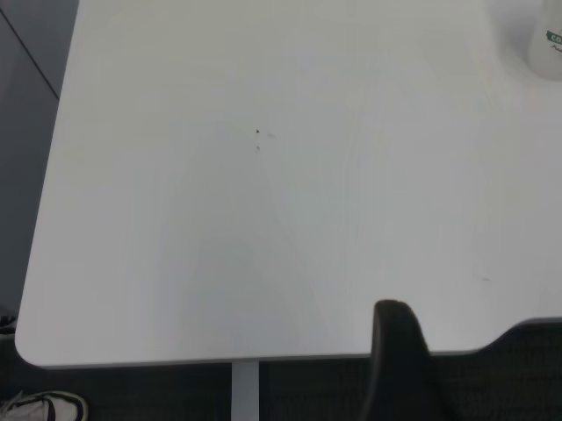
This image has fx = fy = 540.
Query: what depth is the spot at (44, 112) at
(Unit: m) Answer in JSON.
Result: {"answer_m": 1.109}
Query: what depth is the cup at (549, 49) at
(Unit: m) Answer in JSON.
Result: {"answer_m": 0.549}
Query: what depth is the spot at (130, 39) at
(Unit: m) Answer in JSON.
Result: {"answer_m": 0.636}
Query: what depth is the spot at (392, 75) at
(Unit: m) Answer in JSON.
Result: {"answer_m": 0.591}
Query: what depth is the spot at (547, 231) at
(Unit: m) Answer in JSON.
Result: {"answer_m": 0.499}
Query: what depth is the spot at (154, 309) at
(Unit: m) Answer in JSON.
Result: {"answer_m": 0.483}
